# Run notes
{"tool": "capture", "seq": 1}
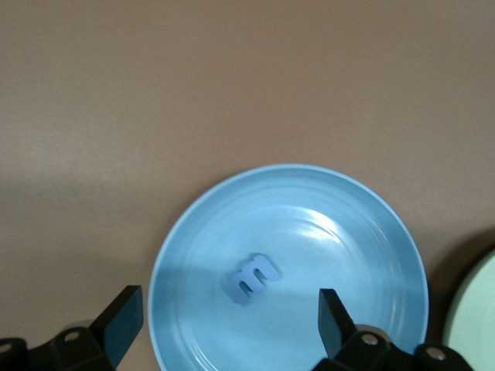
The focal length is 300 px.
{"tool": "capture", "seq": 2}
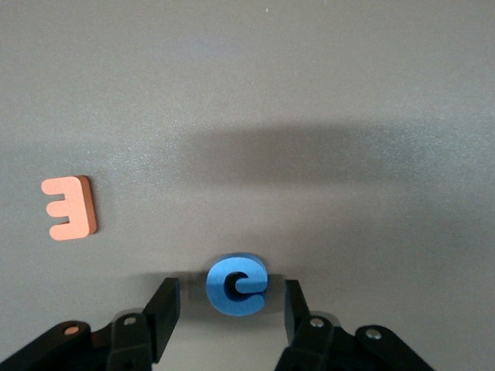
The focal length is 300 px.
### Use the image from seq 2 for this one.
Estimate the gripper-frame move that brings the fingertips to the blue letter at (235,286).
Right: 0.3 cm; up: 1.2 cm; back: 0.6 cm.

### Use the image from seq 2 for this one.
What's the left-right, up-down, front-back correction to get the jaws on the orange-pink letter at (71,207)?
Left: 7.9 cm; up: 5.4 cm; back: 1.1 cm.

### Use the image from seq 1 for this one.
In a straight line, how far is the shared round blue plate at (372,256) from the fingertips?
About 12.0 cm.

